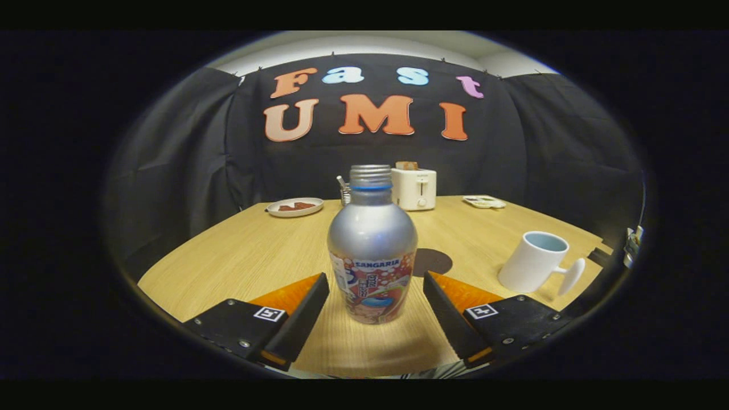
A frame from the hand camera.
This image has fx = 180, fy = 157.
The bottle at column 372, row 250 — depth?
approximately 0.113 m
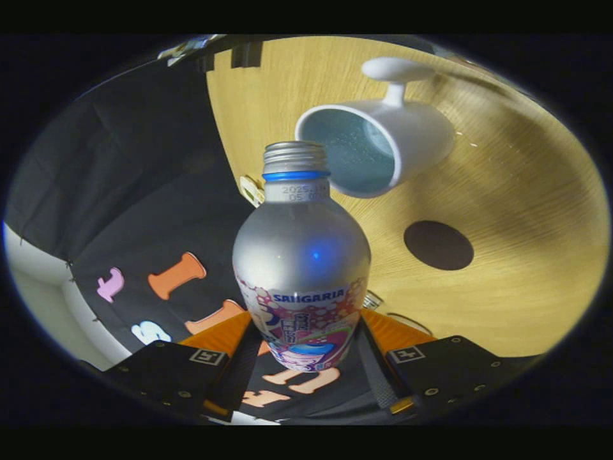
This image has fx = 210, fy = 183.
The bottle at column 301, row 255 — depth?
approximately 0.072 m
